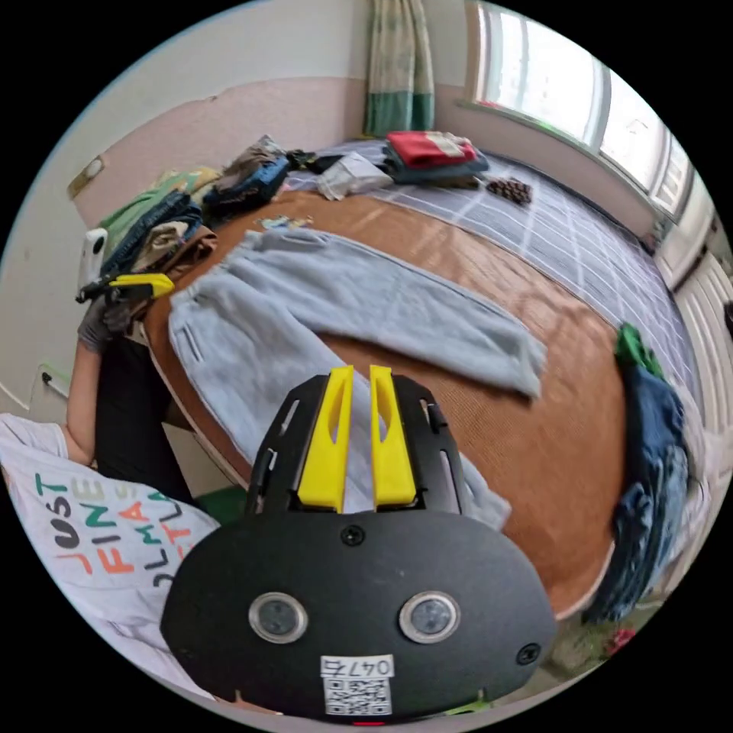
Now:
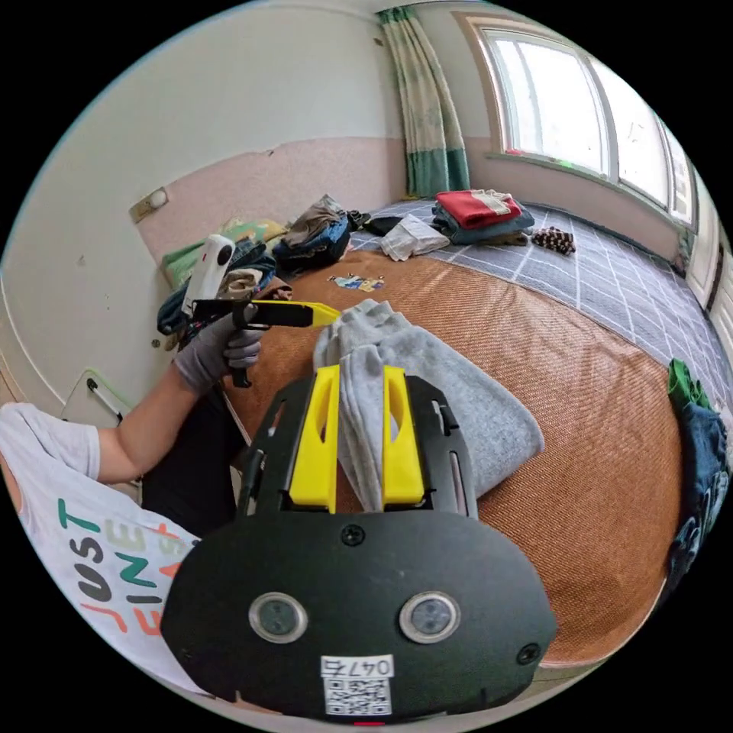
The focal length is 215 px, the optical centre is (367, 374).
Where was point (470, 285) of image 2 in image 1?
[403, 224]
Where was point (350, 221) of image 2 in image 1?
[291, 160]
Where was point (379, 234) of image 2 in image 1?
[319, 172]
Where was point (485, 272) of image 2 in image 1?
[423, 212]
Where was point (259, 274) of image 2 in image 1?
[183, 226]
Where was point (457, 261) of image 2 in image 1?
[396, 200]
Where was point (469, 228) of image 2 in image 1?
[415, 168]
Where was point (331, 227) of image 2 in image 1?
[264, 168]
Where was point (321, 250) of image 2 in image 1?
[252, 193]
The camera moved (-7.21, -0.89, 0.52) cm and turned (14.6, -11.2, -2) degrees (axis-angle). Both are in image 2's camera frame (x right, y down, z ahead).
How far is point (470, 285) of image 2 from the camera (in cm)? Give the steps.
Match in image 1: (403, 224)
Lens distortion: too large to triangulate
Estimated depth ≈ 47.0 cm
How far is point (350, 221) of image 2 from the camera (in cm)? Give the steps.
Match in image 1: (291, 160)
Lens distortion: too large to triangulate
Estimated depth ≈ 90.6 cm
